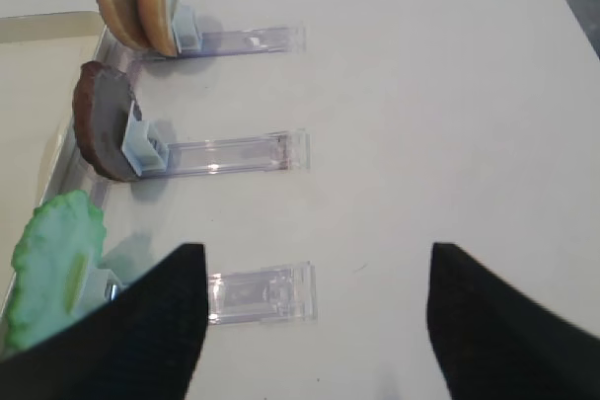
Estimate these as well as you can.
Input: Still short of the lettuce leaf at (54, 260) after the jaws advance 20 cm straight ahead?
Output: no
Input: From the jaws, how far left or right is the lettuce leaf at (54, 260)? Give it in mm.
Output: left 149
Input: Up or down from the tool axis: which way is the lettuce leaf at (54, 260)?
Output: down
